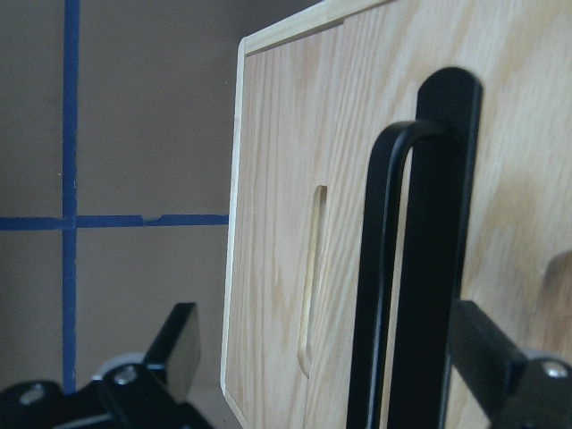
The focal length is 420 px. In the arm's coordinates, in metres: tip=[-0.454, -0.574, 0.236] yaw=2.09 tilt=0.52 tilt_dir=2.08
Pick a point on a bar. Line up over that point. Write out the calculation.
Bar: at (407, 269)
Going straight down, the gripper lands at: (174, 209)
Gap right in the image ~ 0.044 m
Gap up in the image ~ 0.009 m (as if seen from straight overhead; perspective puts the point's pixel below the landing spot)
Image right, in the arm's axes = (cos(yaw), sin(yaw)) = (cos(2.09), sin(2.09)) = (-0.496, 0.868)
Image up, in the arm's axes = (-sin(yaw), cos(yaw)) = (-0.868, -0.496)
Move = gap right * image right + gap up * image up = 0.044 * (-0.496, 0.868) + 0.009 * (-0.868, -0.496) = (-0.030, 0.034) m
Target = tip + move = (-0.454, -0.574) + (-0.030, 0.034) = (-0.484, -0.540) m
Distance to move = sqrt((-0.030)**2 + 0.034**2) = 0.045 m
Lined up already (within 0.02 m)? 0.045 >= 0.02, so no
